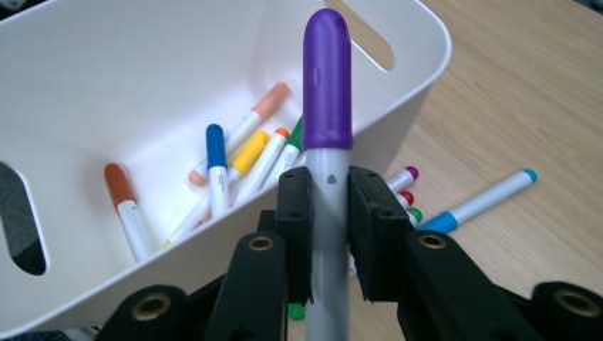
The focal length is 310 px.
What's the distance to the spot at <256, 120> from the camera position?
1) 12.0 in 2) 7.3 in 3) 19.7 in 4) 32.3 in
1
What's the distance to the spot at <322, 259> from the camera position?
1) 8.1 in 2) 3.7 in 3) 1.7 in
2
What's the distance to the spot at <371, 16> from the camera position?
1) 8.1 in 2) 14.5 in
1
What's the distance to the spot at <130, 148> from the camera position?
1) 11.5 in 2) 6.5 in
1
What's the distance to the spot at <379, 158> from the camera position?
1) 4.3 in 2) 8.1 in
2
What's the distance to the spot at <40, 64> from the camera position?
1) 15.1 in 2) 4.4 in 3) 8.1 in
3
